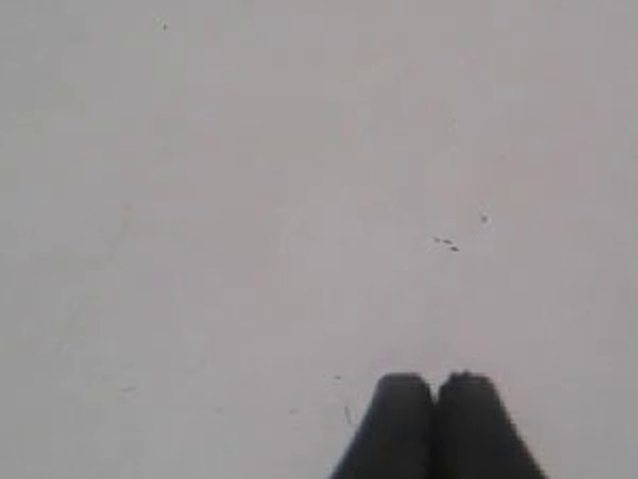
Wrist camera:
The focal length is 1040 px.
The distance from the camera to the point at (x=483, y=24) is 14.1 in.
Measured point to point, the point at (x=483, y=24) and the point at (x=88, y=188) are 5.7 in apart.
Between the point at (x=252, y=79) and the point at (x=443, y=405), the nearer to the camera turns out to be the point at (x=443, y=405).
